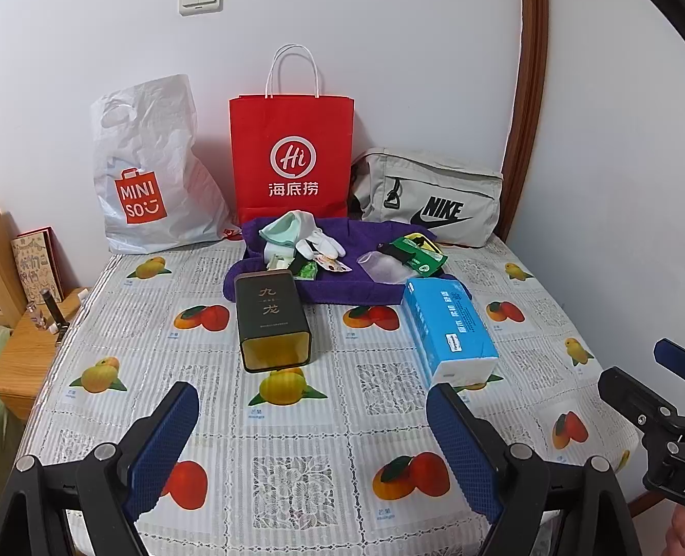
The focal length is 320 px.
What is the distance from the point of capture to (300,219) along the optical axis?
51.5 centimetres

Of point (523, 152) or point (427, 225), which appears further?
point (523, 152)

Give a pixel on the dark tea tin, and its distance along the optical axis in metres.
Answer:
[273,321], 0.347 metres

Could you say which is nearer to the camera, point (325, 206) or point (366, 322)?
point (366, 322)

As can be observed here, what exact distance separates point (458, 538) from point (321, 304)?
365 mm

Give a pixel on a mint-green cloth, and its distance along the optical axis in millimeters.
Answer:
(279, 231), 528 millimeters

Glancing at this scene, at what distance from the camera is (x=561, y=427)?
31.7 centimetres

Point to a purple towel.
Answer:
[348,282]

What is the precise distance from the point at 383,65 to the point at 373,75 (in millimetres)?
37

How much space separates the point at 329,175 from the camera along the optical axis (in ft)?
1.96

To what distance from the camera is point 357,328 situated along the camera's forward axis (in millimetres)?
441

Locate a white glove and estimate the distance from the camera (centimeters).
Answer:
(320, 244), 54.5 centimeters

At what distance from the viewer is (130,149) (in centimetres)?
39.0

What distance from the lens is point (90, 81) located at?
42.4 centimetres

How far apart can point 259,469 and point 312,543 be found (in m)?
0.09

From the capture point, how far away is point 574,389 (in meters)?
0.37

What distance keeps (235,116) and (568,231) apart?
30.98 inches

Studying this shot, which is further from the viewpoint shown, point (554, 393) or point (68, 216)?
point (68, 216)

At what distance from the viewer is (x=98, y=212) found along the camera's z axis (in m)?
0.60

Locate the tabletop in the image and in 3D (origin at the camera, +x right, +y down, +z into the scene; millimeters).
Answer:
(297,462), at (-42, 184, 273)

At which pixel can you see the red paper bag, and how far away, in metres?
(291, 160), 0.562 metres

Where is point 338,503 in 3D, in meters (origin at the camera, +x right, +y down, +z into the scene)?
(0.001, 0.211, 0.242)

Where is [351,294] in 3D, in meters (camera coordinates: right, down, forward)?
(0.014, 0.025, 0.465)
